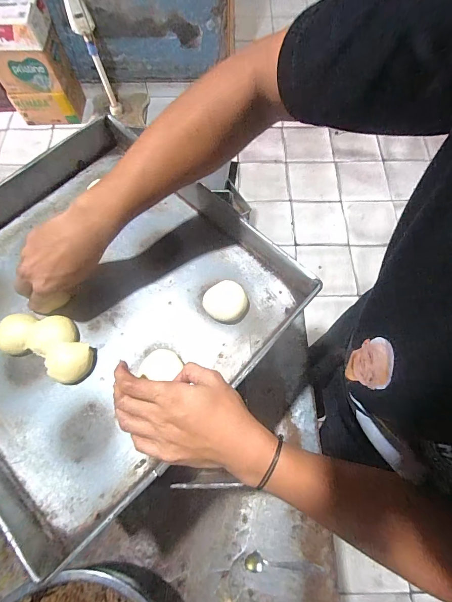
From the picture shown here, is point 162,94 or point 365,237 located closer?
point 365,237

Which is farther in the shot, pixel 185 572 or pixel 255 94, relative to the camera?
pixel 185 572

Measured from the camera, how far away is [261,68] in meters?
0.302

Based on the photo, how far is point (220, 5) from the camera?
162.1cm

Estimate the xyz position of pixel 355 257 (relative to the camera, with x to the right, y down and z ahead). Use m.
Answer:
(0.703, -0.238, 1.673)

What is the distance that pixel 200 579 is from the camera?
0.581m

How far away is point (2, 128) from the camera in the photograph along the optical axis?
78.89 inches

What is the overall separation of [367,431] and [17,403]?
46.5 centimetres

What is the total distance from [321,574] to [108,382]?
1.839 ft

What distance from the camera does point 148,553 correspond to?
0.599m

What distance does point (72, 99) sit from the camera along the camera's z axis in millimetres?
1878

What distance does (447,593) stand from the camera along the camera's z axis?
10.56 inches

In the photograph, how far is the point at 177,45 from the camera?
6.061 feet

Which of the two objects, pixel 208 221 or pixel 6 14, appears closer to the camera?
pixel 208 221

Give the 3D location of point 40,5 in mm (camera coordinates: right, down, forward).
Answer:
(-924, -1470, 1529)

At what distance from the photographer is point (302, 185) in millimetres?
1742

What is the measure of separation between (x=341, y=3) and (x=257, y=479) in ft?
1.379

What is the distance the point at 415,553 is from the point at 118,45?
232.6 cm

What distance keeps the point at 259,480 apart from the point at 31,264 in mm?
348

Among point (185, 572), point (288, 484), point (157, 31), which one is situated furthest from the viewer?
point (157, 31)

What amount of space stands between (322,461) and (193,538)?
0.451 m

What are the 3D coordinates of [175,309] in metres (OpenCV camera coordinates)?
(-0.076, 0.013, 0.461)

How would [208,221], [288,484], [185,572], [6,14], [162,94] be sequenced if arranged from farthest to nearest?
[162,94] → [6,14] → [185,572] → [208,221] → [288,484]
